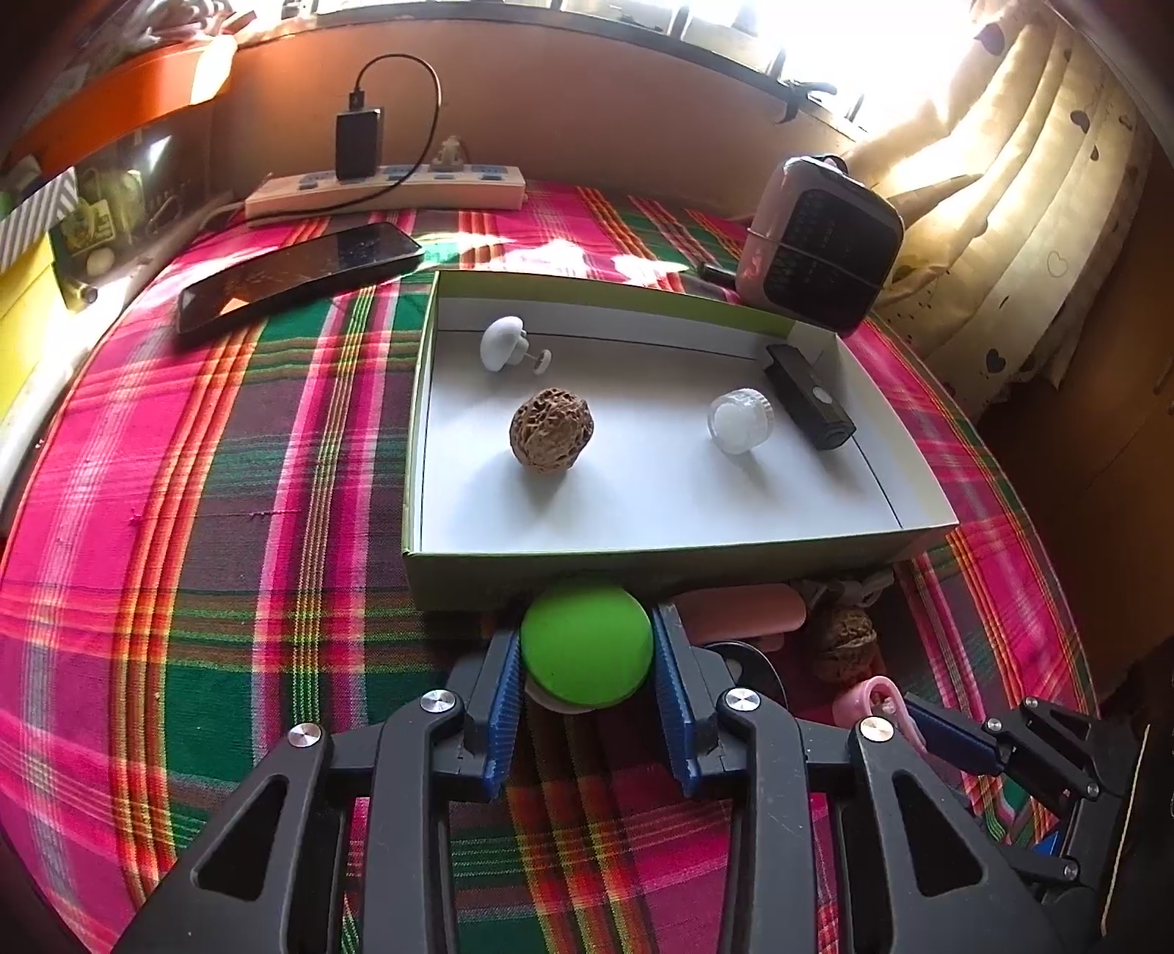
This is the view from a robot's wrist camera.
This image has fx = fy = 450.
**Question:** The walnut at pixel (x=552, y=428) width? A rough figure will do.
**Answer:** Maybe 0.03 m.

**Question:** In the actual world, the walnut at pixel (x=552, y=428) is how far from the plaid cloth at pixel (x=202, y=577)? A rough figure will do.
**Answer:** I get 0.14 m.

